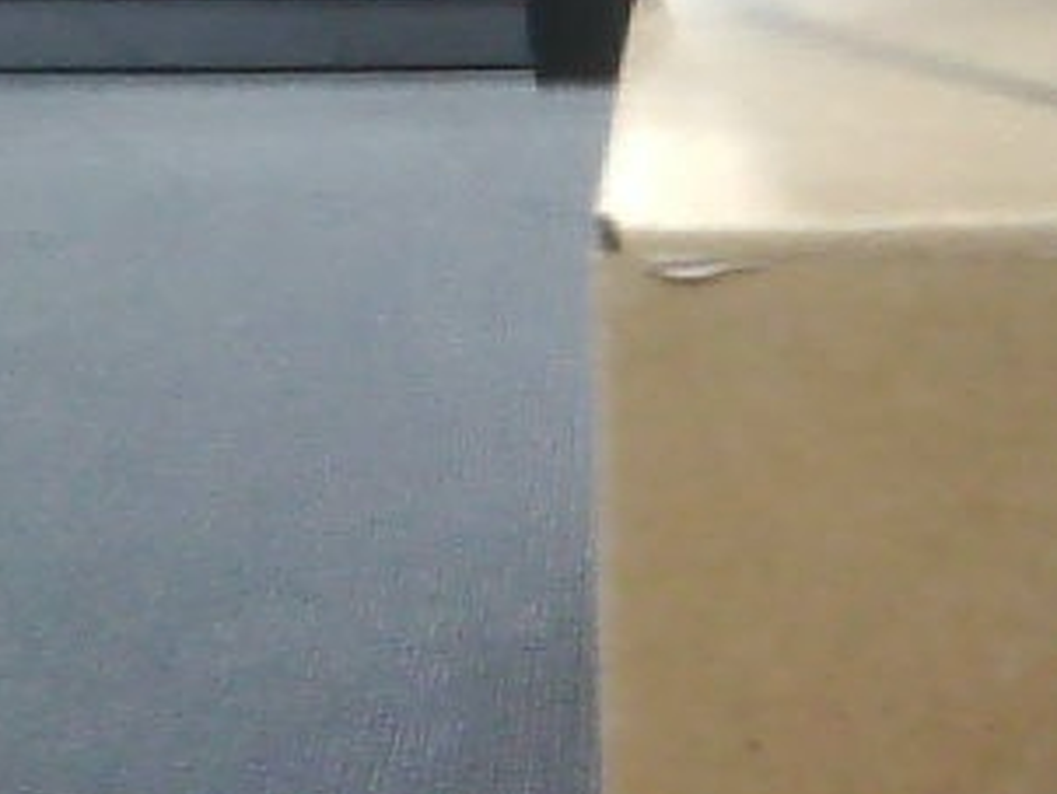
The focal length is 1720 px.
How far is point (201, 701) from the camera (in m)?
0.367
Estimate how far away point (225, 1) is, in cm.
95.7
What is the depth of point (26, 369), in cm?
56.7
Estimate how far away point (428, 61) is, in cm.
96.6
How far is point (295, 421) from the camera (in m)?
0.520
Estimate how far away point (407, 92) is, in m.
0.960
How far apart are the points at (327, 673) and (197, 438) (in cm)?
15.3
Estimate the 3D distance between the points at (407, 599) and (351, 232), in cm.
33.4
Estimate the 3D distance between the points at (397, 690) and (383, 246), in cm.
35.0
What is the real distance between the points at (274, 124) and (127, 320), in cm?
34.4
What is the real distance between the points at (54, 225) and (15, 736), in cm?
41.3
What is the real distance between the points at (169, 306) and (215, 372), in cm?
7.4
